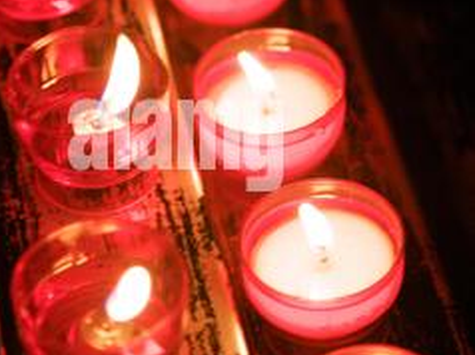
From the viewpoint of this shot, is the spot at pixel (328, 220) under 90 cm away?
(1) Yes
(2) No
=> (1) Yes
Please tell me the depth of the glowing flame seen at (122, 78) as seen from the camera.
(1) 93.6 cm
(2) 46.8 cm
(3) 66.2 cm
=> (3) 66.2 cm
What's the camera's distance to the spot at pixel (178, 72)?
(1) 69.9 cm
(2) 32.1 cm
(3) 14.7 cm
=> (1) 69.9 cm
